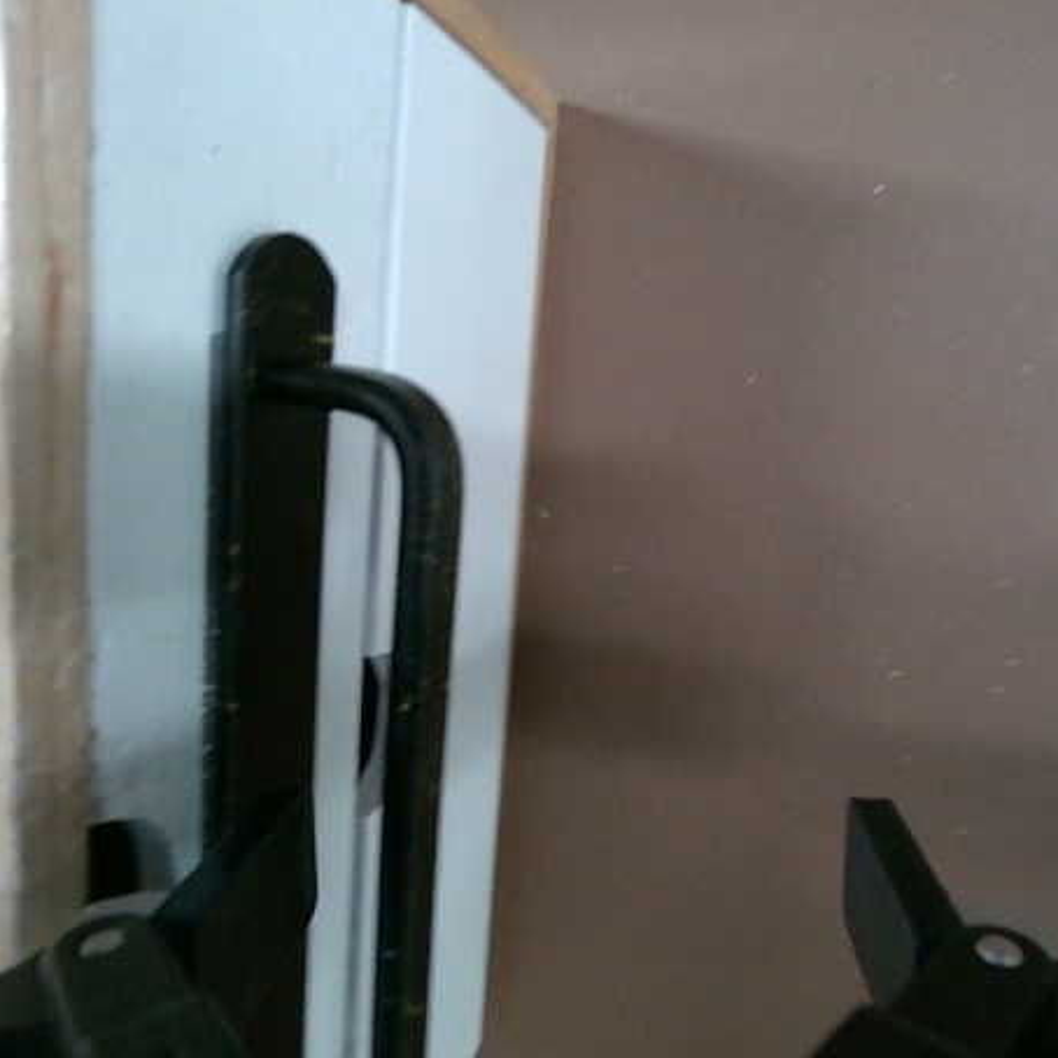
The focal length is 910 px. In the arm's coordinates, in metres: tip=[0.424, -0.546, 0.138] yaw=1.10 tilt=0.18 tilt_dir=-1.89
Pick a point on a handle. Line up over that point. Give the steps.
Handle: at (411, 709)
Where the gripper would land: (687, 638)
Offset right in the picture ≈ -0.020 m
Offset up in the picture ≈ 0.033 m (measured in the arm's xy plane; from this camera angle, the point appears below the landing spot)
Picture right, in the arm's axes = (cos(yaw), sin(yaw)) = (cos(1.10), sin(1.10)) = (0.454, 0.891)
Picture up, in the arm's axes = (-sin(yaw), cos(yaw)) = (-0.891, 0.454)
Move = offset right × picture right + offset up × picture up = -0.020 × (0.454, 0.891) + 0.033 × (-0.891, 0.454) = (-0.038, -0.003) m
New position = tip + move = (0.424, -0.546) + (-0.038, -0.003) = (0.386, -0.549) m
Length of the move = √((-0.038)² + (-0.003)²) = 0.038 m
Already lined up (within 0.02 m)? 0.038 ≥ 0.02, so no
